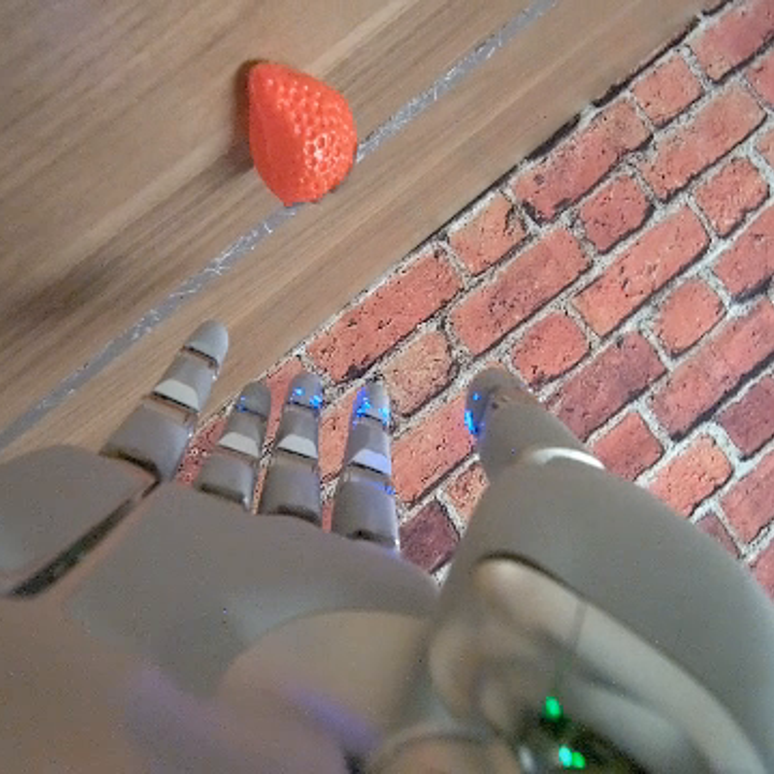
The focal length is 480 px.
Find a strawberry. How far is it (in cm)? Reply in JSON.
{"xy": [299, 110], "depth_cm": 17.0}
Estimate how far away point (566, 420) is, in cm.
53.2
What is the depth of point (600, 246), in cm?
55.5
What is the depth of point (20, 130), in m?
0.129
